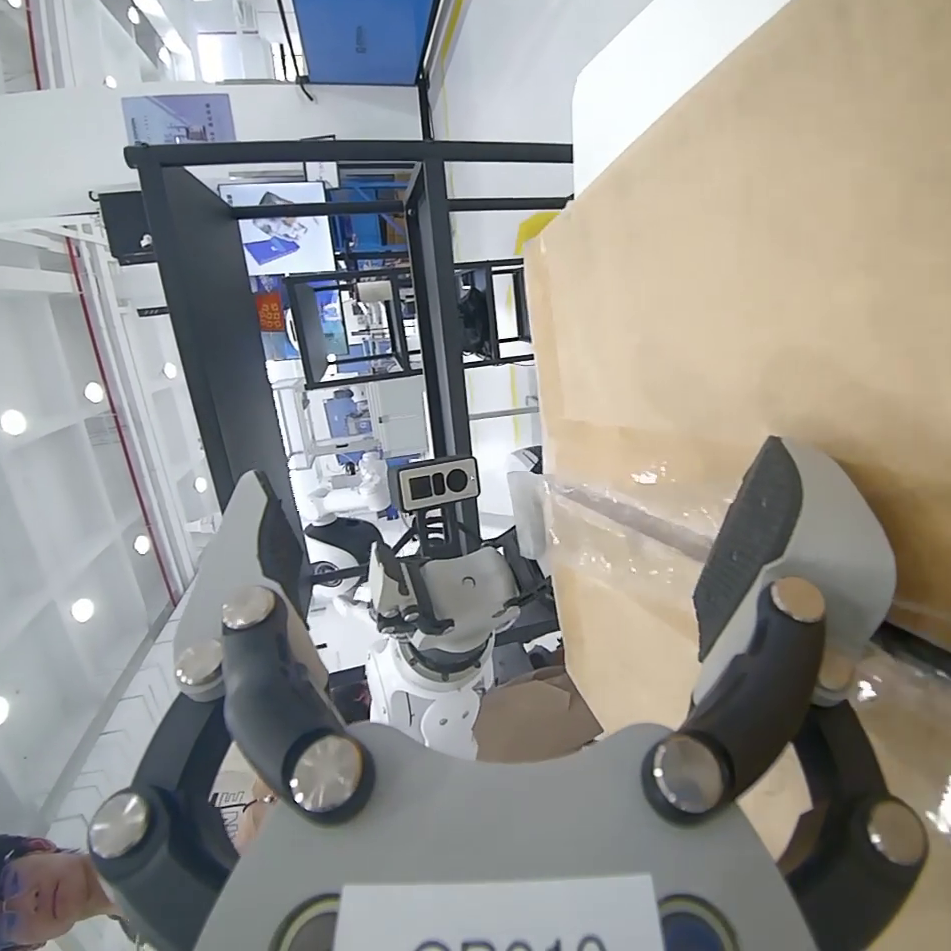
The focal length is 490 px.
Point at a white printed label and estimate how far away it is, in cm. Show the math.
Pixel: (578, 912)
Edges: (339, 913), (658, 913)
Apparent size = 658 − 339 = 319 px
True size ≈ 3.1 cm
Depth = focal length × true size ÷ apparent size = 490 × 3.1 ÷ 319 = 4.8 cm
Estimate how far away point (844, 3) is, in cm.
7.7
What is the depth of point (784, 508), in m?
0.082
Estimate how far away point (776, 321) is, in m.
0.103
